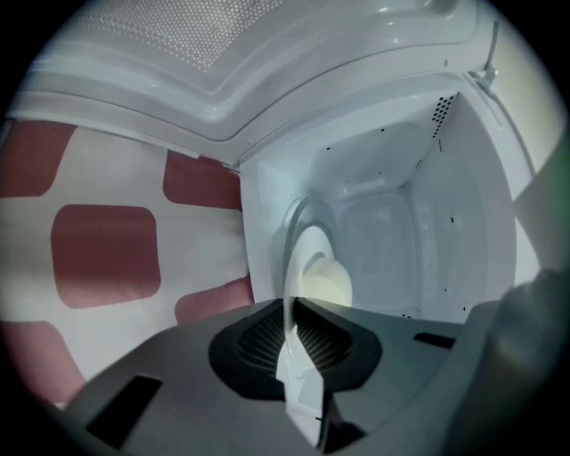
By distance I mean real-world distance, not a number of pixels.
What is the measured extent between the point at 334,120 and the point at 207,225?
0.14 meters

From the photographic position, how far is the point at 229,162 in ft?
0.39

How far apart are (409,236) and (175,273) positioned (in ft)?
1.26

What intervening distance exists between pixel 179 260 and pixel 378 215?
0.35 metres

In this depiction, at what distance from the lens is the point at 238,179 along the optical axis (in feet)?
0.50

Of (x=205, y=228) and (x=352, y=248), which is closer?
(x=205, y=228)

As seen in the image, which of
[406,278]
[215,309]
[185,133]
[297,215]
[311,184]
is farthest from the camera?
[406,278]

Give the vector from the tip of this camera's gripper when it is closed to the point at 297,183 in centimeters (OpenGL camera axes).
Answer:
(0.7, 11.6, -5.9)

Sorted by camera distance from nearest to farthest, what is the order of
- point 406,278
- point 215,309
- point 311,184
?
point 215,309
point 311,184
point 406,278

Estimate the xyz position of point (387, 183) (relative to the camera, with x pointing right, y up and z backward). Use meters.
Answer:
(0.203, 0.096, -0.225)

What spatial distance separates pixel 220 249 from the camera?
123 mm

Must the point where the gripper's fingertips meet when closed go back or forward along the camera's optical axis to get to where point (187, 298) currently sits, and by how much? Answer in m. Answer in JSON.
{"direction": "back", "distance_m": 0.021}

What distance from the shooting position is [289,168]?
140mm

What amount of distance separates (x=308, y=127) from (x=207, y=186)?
4.22 inches

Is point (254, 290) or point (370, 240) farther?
point (370, 240)

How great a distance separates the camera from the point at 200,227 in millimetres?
111

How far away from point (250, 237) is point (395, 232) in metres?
0.30

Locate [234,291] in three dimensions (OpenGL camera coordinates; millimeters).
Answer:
(-53, -62, -126)

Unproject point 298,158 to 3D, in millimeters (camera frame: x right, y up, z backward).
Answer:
(12, 71, -122)

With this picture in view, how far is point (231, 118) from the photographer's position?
0.07m

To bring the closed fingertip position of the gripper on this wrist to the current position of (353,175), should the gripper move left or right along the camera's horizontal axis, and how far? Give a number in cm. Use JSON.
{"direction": "right", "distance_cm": 10.9}

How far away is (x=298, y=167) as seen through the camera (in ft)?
0.48

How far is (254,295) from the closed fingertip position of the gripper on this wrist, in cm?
4.0

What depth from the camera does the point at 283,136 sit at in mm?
95

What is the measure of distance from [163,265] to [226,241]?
0.204 feet

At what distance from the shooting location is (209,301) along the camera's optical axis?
104 mm

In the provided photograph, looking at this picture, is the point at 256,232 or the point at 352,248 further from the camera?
the point at 352,248
